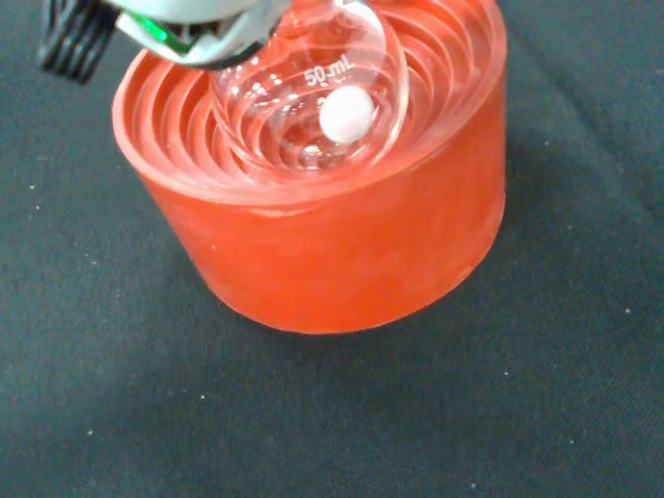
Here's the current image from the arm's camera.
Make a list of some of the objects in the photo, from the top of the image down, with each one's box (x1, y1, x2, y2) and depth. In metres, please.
- red flask stand: [113, 0, 507, 334]; 0.136 m
- clear glass flask: [211, 0, 409, 171]; 0.143 m

